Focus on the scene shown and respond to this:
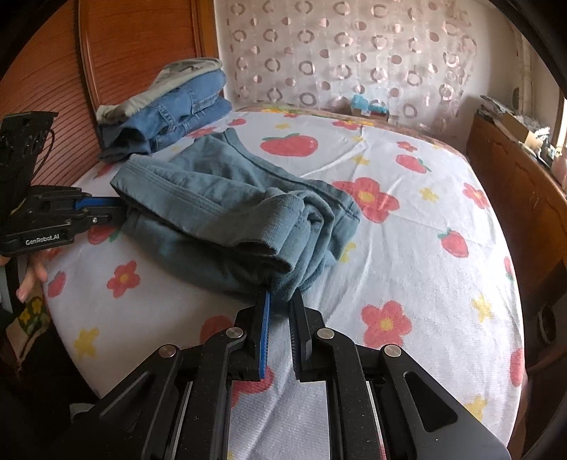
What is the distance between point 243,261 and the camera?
4.86 inches

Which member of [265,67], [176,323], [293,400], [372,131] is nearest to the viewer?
[293,400]

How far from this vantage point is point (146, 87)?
0.699 metres

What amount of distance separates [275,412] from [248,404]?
0.015 meters

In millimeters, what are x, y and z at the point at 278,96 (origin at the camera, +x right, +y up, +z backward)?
(7, 1338, -1817)

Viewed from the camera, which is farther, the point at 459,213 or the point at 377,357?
the point at 459,213

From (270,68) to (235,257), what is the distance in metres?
2.160

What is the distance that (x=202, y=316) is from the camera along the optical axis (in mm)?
124

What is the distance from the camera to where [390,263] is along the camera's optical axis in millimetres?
143

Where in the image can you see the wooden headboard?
(135, 53)

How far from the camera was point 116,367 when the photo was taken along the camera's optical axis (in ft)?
0.305

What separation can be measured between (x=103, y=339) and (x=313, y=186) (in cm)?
20.6

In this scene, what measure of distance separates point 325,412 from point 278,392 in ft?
0.091

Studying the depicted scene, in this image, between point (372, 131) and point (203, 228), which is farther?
point (372, 131)

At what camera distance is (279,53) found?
1.471 m

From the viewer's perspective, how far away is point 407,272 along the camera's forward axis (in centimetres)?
13.6

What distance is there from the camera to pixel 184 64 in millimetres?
315

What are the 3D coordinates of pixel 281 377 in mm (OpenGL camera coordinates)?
(2, -75, -98)
